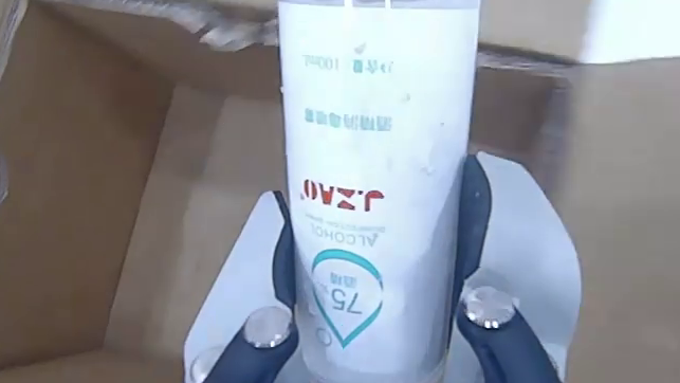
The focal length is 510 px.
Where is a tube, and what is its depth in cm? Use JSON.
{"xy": [368, 92], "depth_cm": 9.0}
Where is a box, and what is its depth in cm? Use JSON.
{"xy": [83, 210], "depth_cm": 35.2}
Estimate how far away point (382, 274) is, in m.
0.101
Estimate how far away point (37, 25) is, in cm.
28.6
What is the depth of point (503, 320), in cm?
8.0
